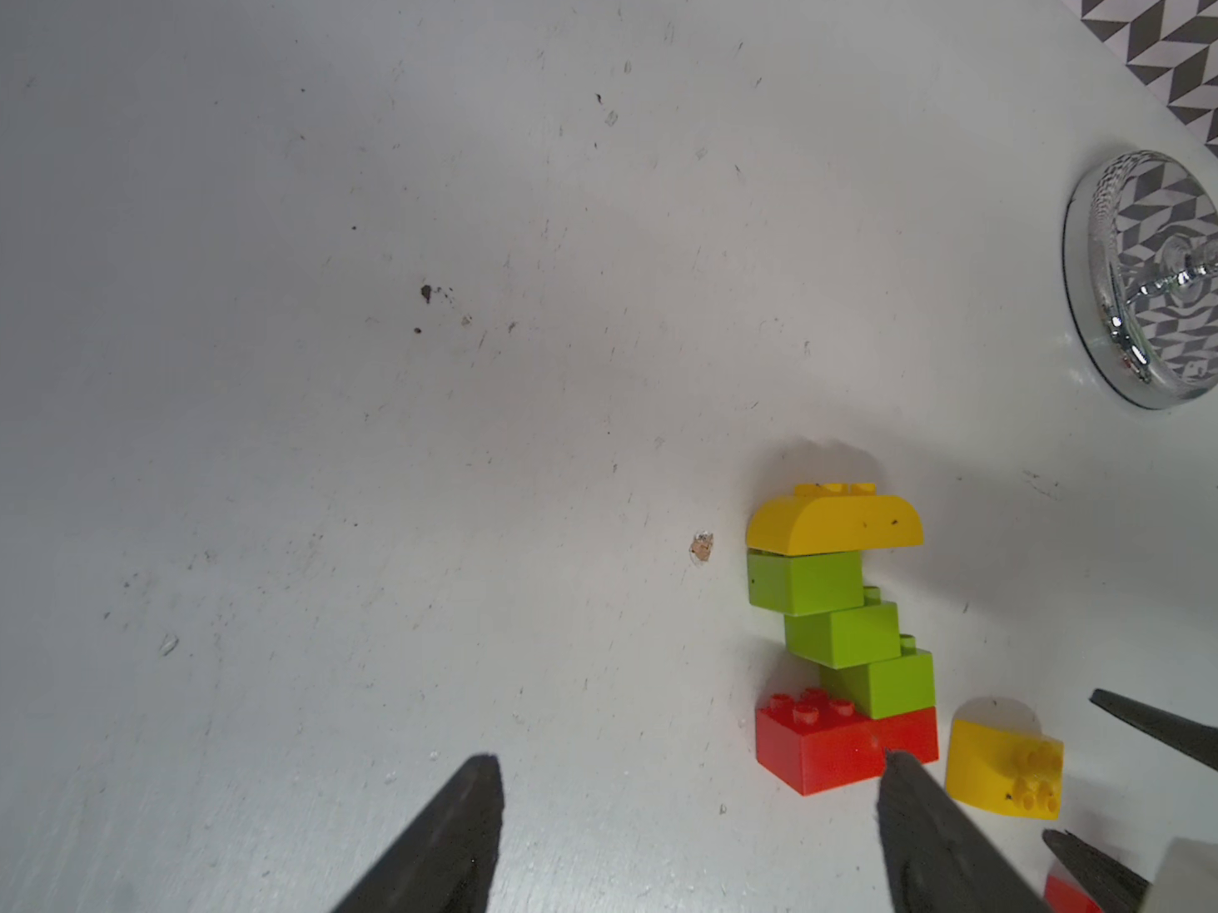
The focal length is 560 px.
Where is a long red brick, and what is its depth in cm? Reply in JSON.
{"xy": [842, 745], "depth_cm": 20.5}
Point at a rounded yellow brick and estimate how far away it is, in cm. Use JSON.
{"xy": [835, 525], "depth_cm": 21.3}
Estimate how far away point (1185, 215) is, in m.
0.353
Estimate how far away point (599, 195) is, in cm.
22.7
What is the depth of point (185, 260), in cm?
17.1
